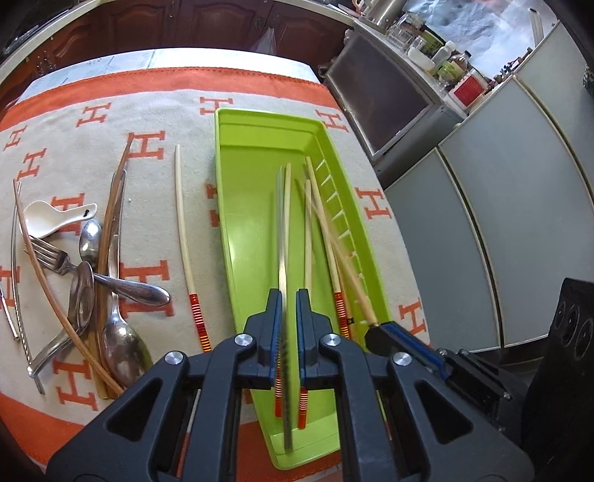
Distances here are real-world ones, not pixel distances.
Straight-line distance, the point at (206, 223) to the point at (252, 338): 0.131 meters.
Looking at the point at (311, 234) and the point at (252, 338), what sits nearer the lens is the point at (252, 338).
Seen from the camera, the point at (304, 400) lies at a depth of 0.144 meters.
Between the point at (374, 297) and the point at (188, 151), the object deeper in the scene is the point at (188, 151).
